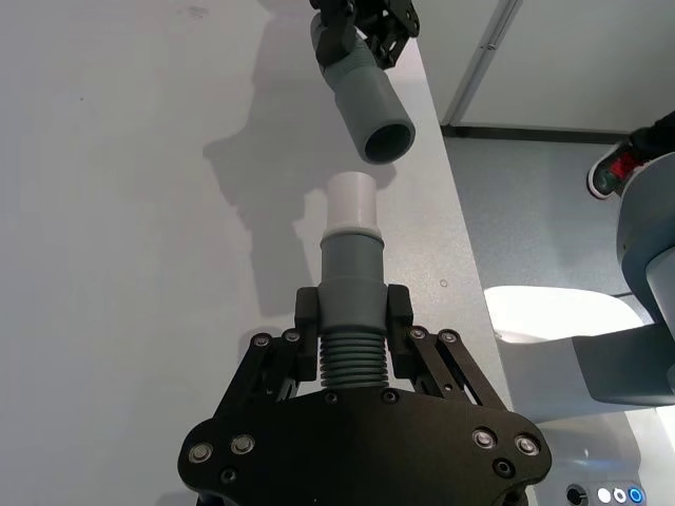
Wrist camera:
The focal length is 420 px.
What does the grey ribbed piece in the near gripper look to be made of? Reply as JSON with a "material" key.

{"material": "plastic or rubber"}

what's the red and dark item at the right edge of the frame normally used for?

Worn on the foot

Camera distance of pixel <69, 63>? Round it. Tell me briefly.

Around 11 in.

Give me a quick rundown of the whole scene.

A black gripper at the bottom holds a grey ribbed tubular piece with a white end sticking out, over a pale flat surface. A second black gripper at the top holds another grey tube with its open end facing the first. On the right, past the surface edge, there's a grey floor, part of some white and grey equipment with buttons, and someone's shoe.

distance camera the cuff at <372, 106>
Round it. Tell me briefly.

Maybe 8 in.

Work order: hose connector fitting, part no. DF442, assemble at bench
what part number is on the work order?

DF442

